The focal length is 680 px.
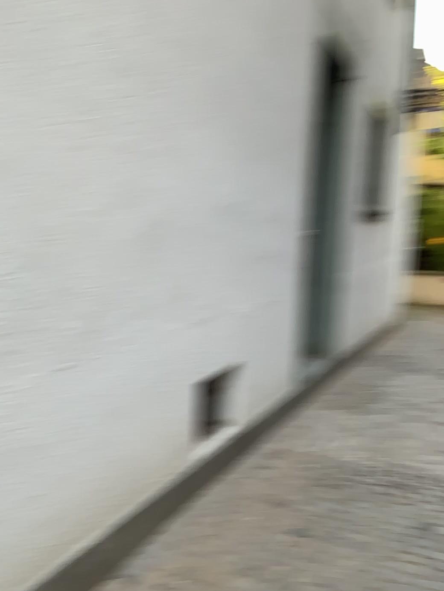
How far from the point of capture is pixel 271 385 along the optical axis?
150 inches

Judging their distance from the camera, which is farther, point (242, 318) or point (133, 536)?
point (242, 318)

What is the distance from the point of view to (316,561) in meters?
2.80

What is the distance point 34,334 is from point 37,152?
0.54 m

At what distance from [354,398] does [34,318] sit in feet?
10.6

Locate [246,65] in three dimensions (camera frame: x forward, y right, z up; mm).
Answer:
(2795, 98, 946)

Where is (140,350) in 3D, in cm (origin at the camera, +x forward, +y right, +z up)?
(229, -27, -18)

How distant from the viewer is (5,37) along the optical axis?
6.32ft

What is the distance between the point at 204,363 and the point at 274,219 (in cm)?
95

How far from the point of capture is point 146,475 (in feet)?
7.94

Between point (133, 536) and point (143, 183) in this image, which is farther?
point (133, 536)

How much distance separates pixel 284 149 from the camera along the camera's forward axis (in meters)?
3.38

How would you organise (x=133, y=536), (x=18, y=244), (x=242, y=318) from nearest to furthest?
(x=18, y=244) → (x=133, y=536) → (x=242, y=318)

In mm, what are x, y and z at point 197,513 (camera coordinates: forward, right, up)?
(3197, -111, -1011)

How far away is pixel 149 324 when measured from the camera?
232 cm

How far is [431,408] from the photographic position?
15.7 feet

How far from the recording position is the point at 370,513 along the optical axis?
11.0 feet

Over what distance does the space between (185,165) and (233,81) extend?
1.66ft

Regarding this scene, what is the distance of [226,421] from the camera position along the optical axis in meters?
3.05

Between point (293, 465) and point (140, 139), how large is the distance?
2.37 meters

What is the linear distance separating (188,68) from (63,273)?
0.86 m

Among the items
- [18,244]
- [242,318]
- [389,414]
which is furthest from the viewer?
[389,414]
